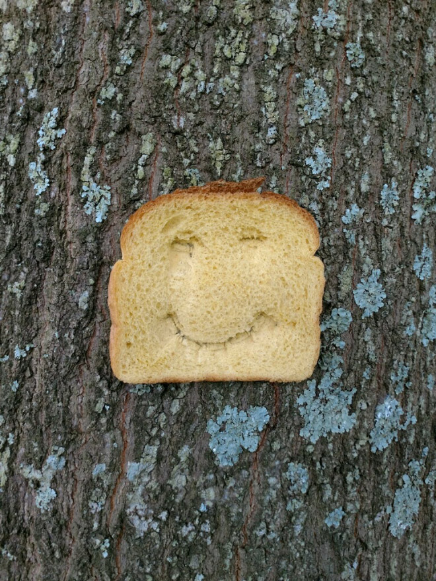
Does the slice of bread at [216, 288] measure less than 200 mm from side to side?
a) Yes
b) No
a
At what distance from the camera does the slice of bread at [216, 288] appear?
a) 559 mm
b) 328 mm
b
